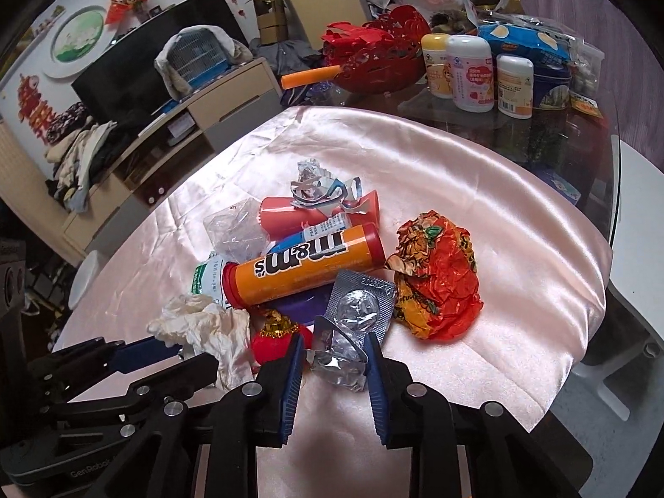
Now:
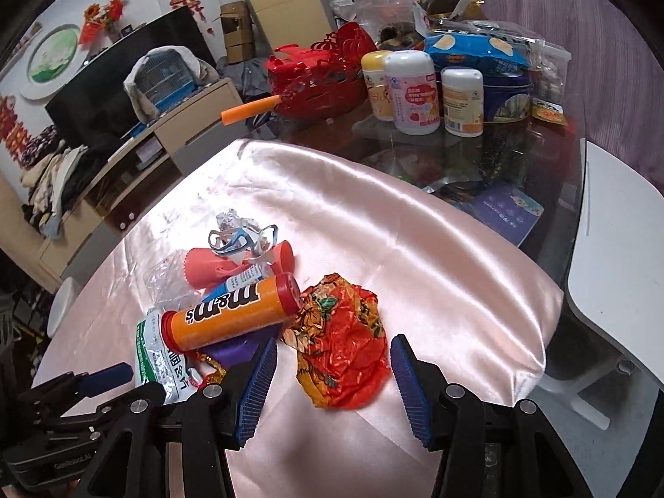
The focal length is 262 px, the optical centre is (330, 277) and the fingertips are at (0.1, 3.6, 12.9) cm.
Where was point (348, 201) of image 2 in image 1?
[426, 158]
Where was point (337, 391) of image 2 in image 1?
[438, 319]
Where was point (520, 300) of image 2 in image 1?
[585, 249]
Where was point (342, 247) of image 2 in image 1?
[426, 197]
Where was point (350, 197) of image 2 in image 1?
[428, 155]
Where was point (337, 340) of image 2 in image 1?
[441, 267]
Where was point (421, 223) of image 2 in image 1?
[499, 179]
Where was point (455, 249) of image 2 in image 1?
[530, 202]
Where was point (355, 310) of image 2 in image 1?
[456, 241]
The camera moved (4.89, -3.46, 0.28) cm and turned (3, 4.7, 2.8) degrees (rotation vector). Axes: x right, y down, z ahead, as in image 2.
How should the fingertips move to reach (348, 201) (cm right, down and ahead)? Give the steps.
In image 1: (426, 158)
Lens distortion: too large to triangulate
Depth by eye: about 21.4 cm
Right of the camera: about 1.4 cm
Down from the camera: about -6.4 cm
From the fingertips = (right, down, depth) - fingertips = (1.4, -6.4, 21.4) - (0.1, 3.6, 12.9) = (1.3, -10.0, 8.5) cm
Between the fingers? no
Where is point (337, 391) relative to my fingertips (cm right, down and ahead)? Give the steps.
In image 1: (438, 319)
Lens distortion: too large to triangulate
Depth by eye: about 12.1 cm
Right of the camera: about 0.3 cm
Down from the camera: about 5.6 cm
From the fingertips = (right, down, depth) - fingertips = (0.3, 5.6, 12.1) - (0.1, 3.6, 12.9) = (0.2, 2.0, -0.8) cm
Between the fingers? maybe
